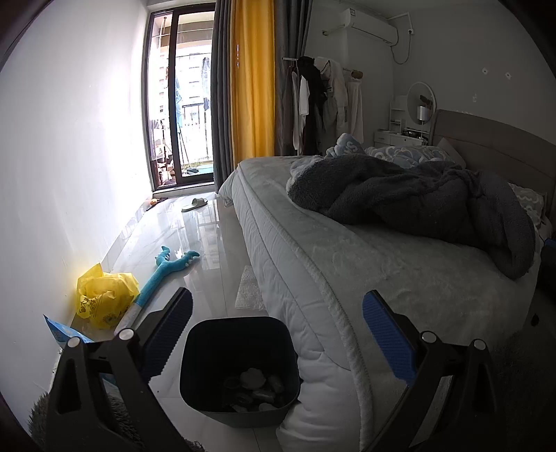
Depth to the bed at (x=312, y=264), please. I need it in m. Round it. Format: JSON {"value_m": 0.36}
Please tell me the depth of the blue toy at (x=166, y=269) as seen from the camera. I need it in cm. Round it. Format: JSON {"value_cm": 97}
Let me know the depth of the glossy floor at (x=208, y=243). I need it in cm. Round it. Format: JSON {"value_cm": 126}
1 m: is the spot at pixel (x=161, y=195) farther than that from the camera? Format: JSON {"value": true}
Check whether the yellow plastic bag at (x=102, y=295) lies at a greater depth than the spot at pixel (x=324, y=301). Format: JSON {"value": true}
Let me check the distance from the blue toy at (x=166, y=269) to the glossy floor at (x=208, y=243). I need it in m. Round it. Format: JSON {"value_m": 0.34}
